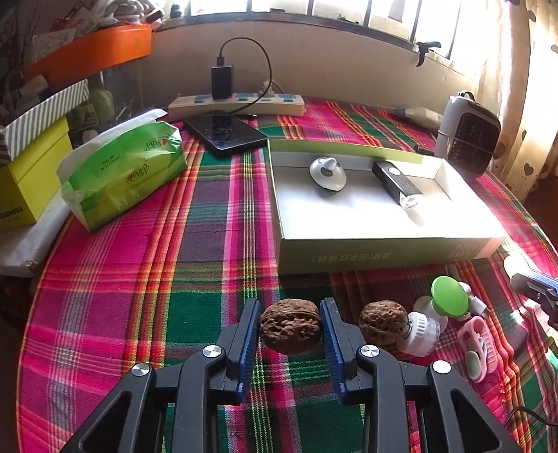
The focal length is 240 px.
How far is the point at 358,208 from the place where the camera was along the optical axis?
0.225 metres

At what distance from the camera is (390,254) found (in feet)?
0.530

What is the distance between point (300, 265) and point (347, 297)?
0.133 feet

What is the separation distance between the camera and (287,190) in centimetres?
23.5

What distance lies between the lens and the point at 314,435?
92mm

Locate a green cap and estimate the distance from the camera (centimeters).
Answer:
(450, 297), 12.5 centimeters

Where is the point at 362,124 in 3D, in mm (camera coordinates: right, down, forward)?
(162, -205, 426)

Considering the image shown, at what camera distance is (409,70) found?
47.3 centimetres

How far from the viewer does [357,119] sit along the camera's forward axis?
443mm

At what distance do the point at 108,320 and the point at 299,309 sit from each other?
0.439 ft

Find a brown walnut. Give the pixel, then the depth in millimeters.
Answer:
(290,326), 98 millimeters

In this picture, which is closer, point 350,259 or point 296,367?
point 296,367

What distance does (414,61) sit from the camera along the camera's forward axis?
45.2 cm

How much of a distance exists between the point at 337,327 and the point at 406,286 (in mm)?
107

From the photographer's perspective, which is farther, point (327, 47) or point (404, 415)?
point (327, 47)

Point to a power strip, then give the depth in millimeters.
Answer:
(235,105), 388 millimeters

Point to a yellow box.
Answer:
[16, 189]

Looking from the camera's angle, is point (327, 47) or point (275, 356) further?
point (327, 47)

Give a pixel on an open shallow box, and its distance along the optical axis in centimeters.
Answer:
(388, 248), 15.5 centimeters

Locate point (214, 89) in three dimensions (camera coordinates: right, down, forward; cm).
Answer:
(-12.0, -25.4, 38.2)

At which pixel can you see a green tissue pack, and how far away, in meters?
[122,174], 0.192 meters

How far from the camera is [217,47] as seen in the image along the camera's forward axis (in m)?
0.424

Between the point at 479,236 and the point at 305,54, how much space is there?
522 mm
